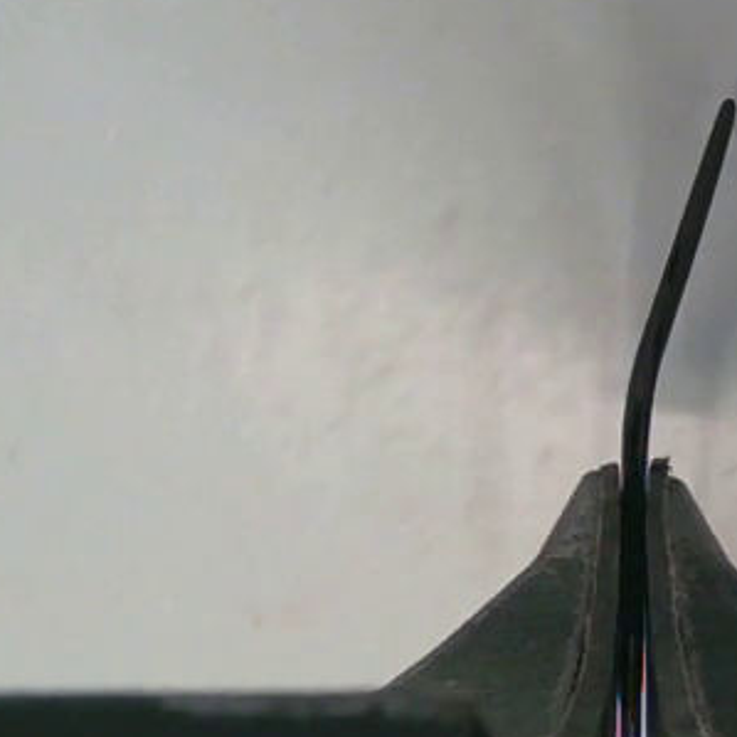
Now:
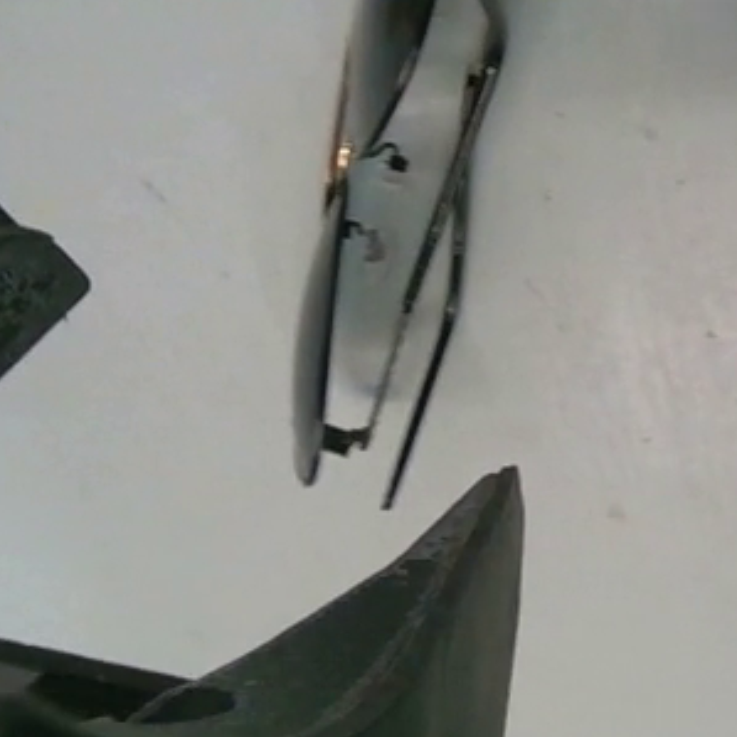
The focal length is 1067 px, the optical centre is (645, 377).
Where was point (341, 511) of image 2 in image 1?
hidden
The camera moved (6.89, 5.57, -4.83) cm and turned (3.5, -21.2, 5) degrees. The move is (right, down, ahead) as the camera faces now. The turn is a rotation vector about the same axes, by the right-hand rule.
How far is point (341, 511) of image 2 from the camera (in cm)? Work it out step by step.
Match in image 1: hidden, so can't triangulate
Depth by eye ~ 28.4 cm
